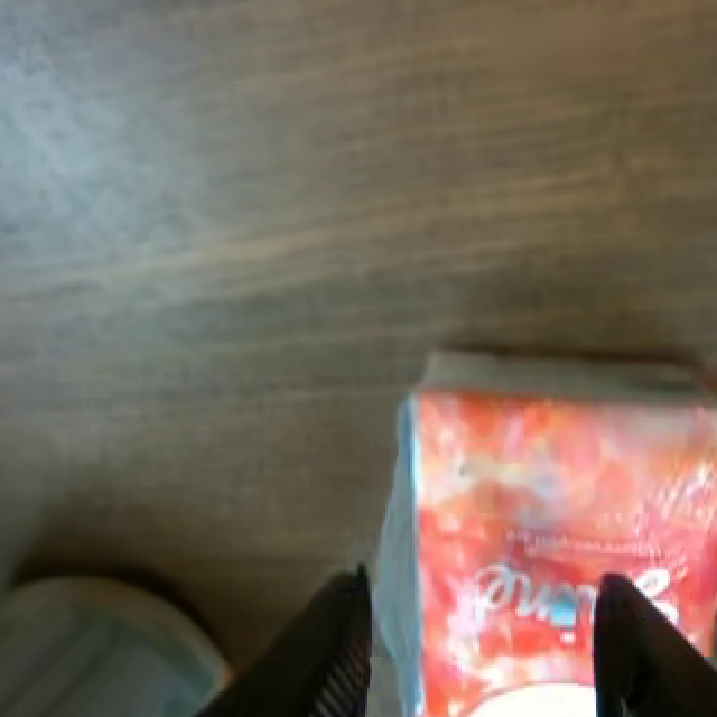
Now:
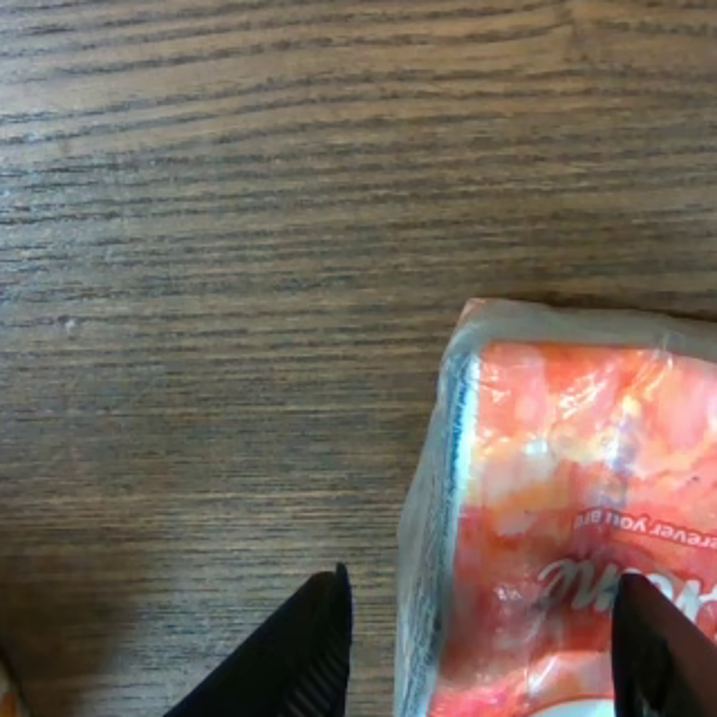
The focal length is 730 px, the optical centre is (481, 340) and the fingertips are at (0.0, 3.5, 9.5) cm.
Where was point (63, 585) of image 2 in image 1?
[260, 593]
